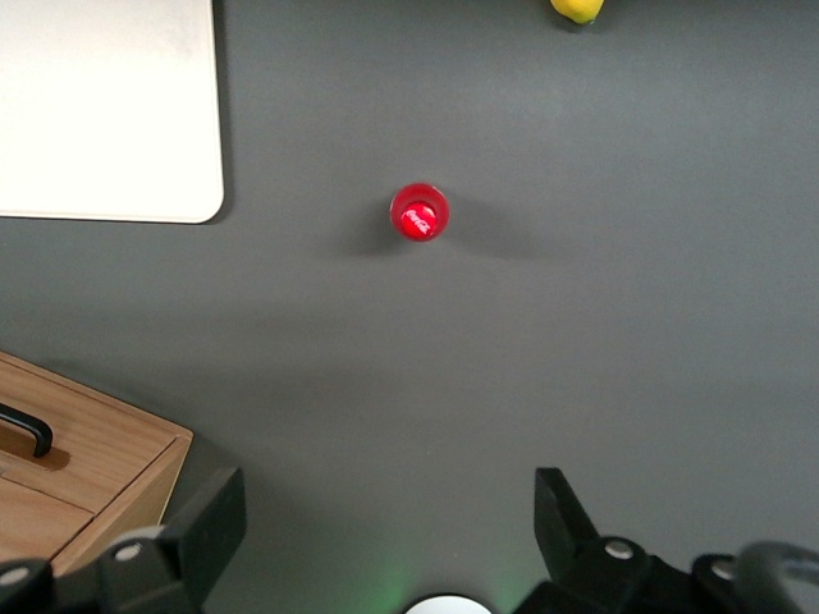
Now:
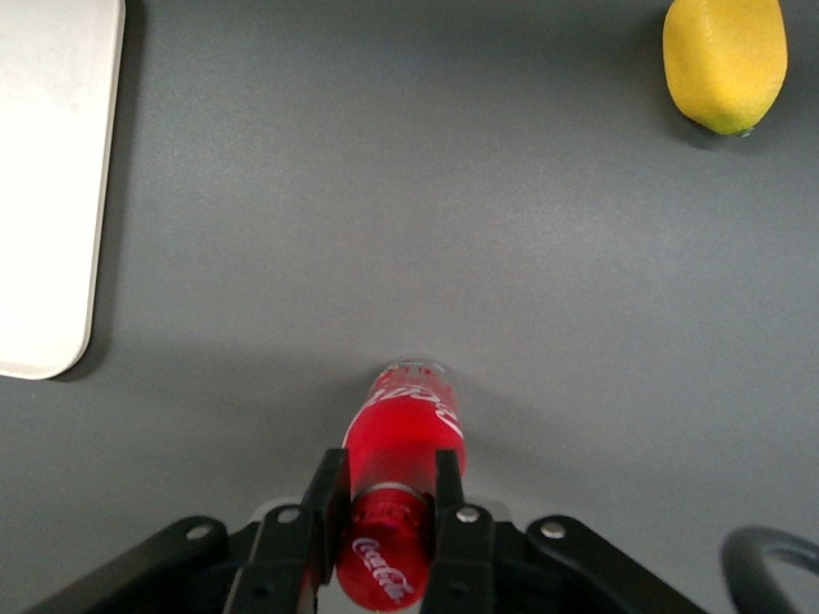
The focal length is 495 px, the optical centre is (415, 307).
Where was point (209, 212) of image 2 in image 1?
[282, 109]
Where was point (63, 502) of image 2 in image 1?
[224, 294]
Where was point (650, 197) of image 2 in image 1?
[544, 68]
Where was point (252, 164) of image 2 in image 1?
[303, 75]
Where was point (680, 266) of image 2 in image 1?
[564, 109]
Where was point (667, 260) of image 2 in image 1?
[556, 106]
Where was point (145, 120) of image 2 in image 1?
[233, 54]
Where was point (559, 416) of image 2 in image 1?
[501, 207]
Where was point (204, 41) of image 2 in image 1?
out of view
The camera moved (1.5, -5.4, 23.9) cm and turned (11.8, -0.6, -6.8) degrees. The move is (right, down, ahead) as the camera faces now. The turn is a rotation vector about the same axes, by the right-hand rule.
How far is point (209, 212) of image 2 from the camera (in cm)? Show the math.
Match in image 1: (282, 109)
Lens distortion: small
Corrected for the turn = (282, 109) rotated by (-11.8, 0.6, 6.8) degrees = (312, 207)
Shift in x = 312 − 209 = 103 px
Pixels from centre = 312 − 415 = -103 px
Depth = (focal length × move right − pixels from centre × move ahead) / shift = (495 × 1.5 − (-103) × 23.9) / 103 = (742.5 − (-2461.7)) / 103 = 3204.2 / 103 = 31.1 cm
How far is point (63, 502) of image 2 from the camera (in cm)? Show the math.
Match in image 1: (224, 294)
Lens distortion: small
Corrected for the turn = (224, 294) rotated by (-11.8, 0.6, 6.8) degrees = (225, 374)
Shift in x = 225 − 63 = 162 px
Pixels from centre = 225 − 415 = -190 px
Depth = (focal length × move right − pixels from centre × move ahead) / shift = (495 × 1.5 − (-190) × 23.9) / 162 = (742.5 − (-4541)) / 162 = 5283.5 / 162 = 32.6 cm
